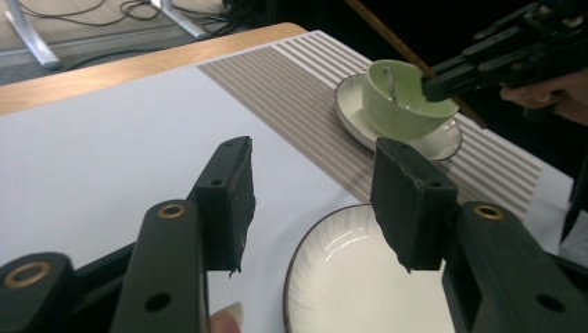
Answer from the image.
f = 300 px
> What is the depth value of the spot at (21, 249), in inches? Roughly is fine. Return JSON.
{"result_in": 9}
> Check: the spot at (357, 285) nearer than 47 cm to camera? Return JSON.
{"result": true}
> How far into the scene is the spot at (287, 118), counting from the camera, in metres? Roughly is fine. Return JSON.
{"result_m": 0.39}
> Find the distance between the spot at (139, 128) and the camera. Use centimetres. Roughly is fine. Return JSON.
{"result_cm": 33}
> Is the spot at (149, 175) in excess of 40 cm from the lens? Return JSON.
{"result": false}
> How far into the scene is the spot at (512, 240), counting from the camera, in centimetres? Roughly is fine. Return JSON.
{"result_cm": 6}
